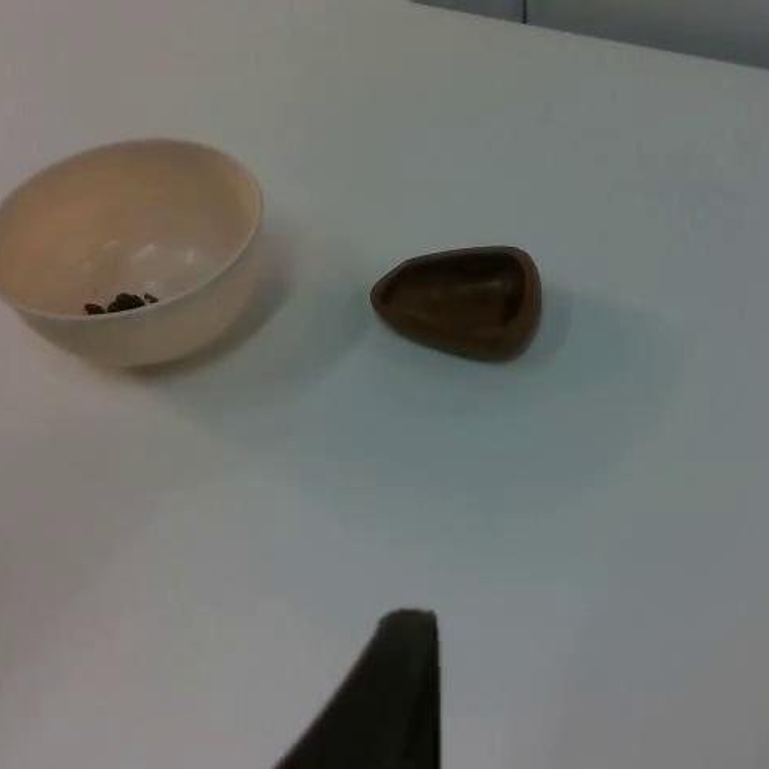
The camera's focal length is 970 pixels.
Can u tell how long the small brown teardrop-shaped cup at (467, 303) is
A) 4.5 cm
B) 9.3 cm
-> B)
